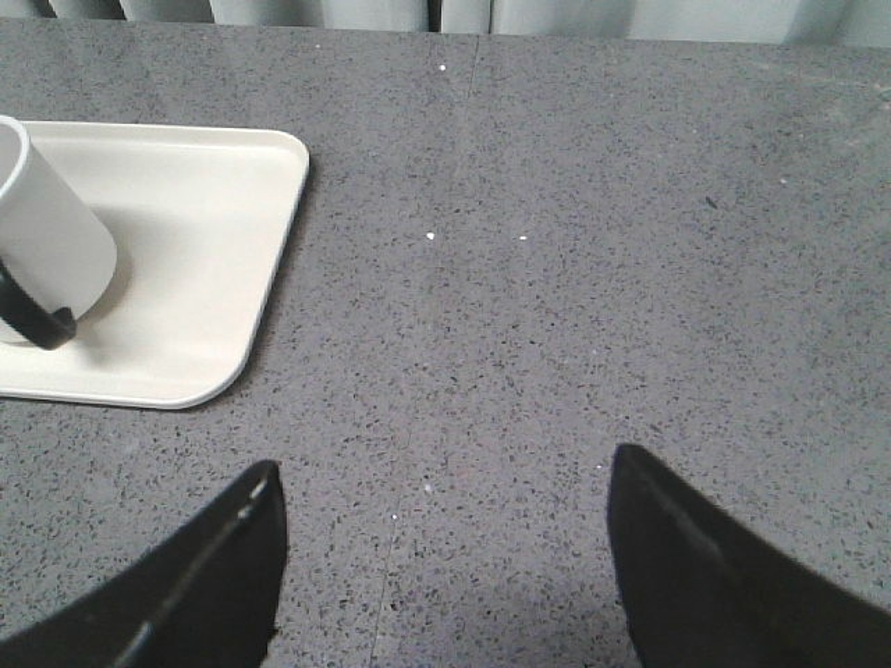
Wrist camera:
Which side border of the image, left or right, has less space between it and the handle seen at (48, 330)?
left
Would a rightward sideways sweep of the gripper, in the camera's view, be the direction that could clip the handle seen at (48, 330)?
no
